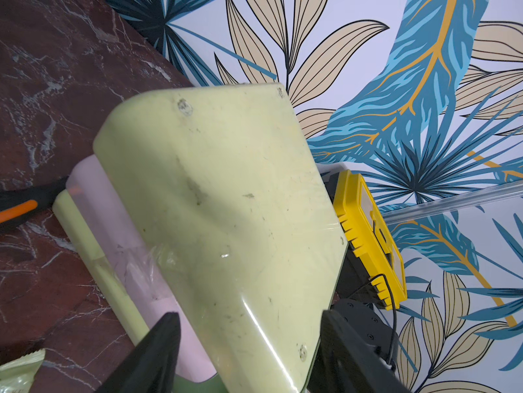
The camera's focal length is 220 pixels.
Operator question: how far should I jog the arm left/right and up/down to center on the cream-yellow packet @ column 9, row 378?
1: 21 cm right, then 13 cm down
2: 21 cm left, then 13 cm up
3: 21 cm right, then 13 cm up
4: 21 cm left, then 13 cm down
4: 21 cm left, then 13 cm down

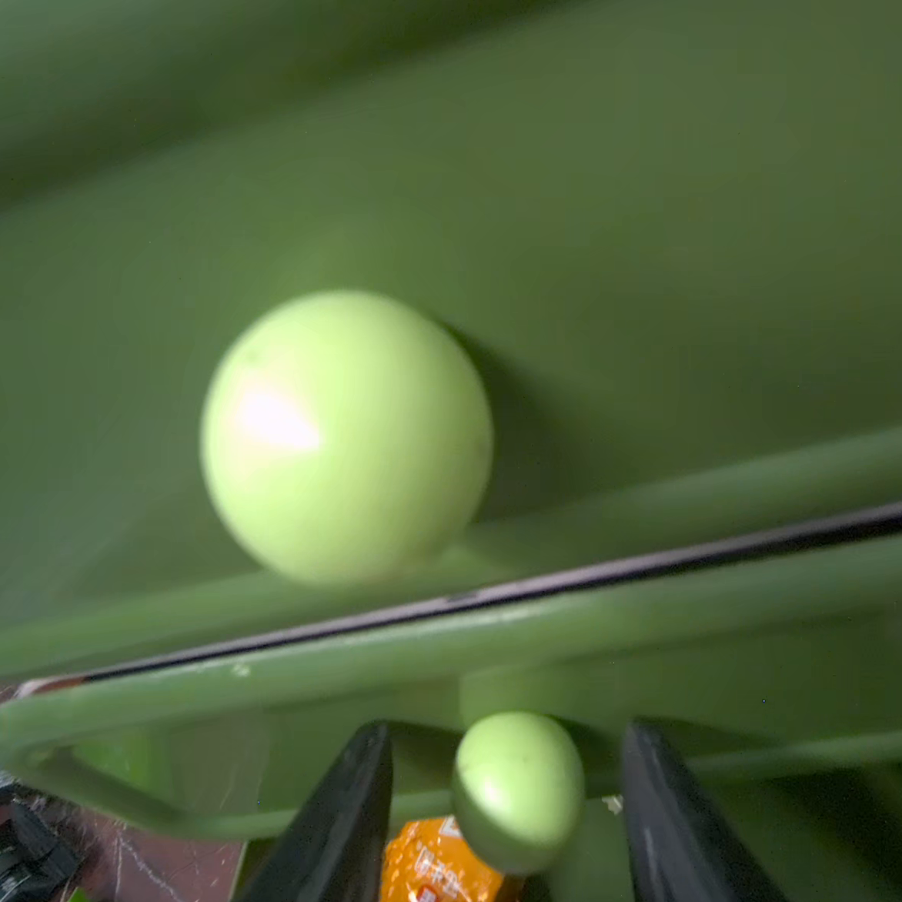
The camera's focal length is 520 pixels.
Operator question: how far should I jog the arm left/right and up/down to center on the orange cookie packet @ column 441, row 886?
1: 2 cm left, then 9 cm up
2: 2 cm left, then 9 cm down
2: 2 cm left, then 9 cm down

